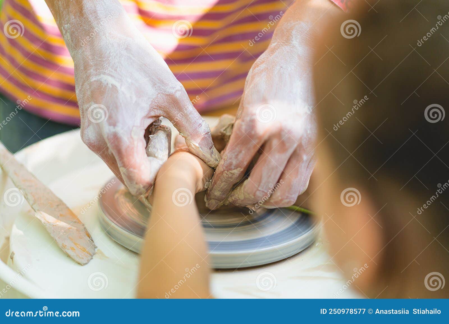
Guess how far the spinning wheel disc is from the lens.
53.7 cm
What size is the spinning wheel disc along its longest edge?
24.5 cm
